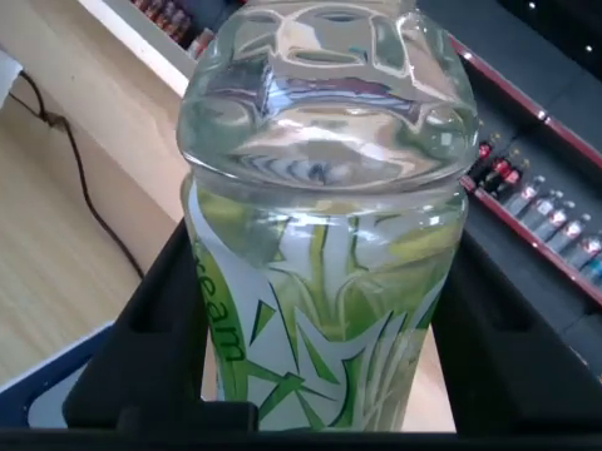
Where along the depth axis is point (x=562, y=196), counting from the camera? [m] Just the number.
1.76
What depth would a depth sensor at the camera report for point (x=558, y=107)? [m] Just the number.
1.77
Range to point (x=600, y=26)? [m] Just the number.
1.68
What's the z-distance of point (x=570, y=46) from the camera? [m] Just the number.
1.73
Does point (x=156, y=163) sit beyond the 1 m mark from the camera? (yes/no)
no
Measure point (x=507, y=54) to point (x=570, y=46), straight line. [m] Just the number.
0.23
Guess how far point (x=517, y=38) is from the lens. [m] Just the number.
1.80
